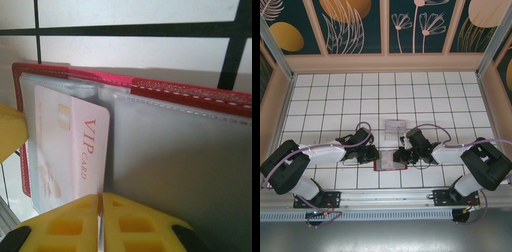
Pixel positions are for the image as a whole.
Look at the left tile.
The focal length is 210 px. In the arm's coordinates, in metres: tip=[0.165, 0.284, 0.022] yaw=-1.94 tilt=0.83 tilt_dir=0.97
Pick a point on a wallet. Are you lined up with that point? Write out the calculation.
Wallet: pixel (190, 89)
Spot straight below the gripper: (114, 195)
Error right in the picture ≈ 0.030 m
Error up in the picture ≈ 0.052 m
Picture right, in the arm's axes = (cos(yaw), sin(yaw)) = (cos(-1.94), sin(-1.94)) = (-0.361, -0.933)
Picture up, in the arm's axes = (-sin(yaw), cos(yaw)) = (0.933, -0.361)
Move = error right × picture right + error up × picture up = 0.030 × (-0.361, -0.933) + 0.052 × (0.933, -0.361) = (0.038, -0.047) m
Goal = tip + move = (0.165, 0.284) + (0.038, -0.047) = (0.203, 0.237) m
Length of the move = √(0.038² + (-0.047)²) = 0.060 m
Lined up (within 0.02 m)? 0.060 ≥ 0.02, so no
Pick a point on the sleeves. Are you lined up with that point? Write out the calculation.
Sleeves: pixel (180, 157)
Spot straight below the gripper: (114, 195)
Error right in the picture ≈ 0.029 m
Error up in the picture ≈ 0.030 m
Picture right, in the arm's axes = (cos(yaw), sin(yaw)) = (cos(-1.94), sin(-1.94)) = (-0.361, -0.933)
Picture up, in the arm's axes = (-sin(yaw), cos(yaw)) = (0.933, -0.361)
Move = error right × picture right + error up × picture up = 0.029 × (-0.361, -0.933) + 0.030 × (0.933, -0.361) = (0.018, -0.038) m
Goal = tip + move = (0.165, 0.284) + (0.018, -0.038) = (0.183, 0.246) m
Length of the move = √(0.018² + (-0.038)²) = 0.042 m
Lined up (within 0.02 m)? 0.042 ≥ 0.02, so no
